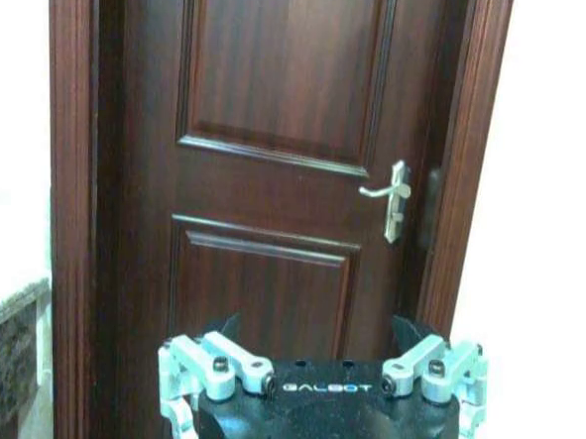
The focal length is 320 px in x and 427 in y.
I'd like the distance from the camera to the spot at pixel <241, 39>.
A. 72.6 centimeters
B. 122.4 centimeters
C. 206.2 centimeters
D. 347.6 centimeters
A
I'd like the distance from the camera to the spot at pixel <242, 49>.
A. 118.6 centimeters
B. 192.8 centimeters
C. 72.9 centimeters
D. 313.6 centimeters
C
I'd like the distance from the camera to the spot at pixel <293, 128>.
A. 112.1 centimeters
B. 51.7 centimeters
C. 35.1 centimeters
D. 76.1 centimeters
D
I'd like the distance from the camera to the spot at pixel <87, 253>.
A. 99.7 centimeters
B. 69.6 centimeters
B
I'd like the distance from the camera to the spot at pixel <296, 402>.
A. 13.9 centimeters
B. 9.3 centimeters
A
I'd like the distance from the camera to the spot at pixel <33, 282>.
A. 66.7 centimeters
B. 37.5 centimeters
A
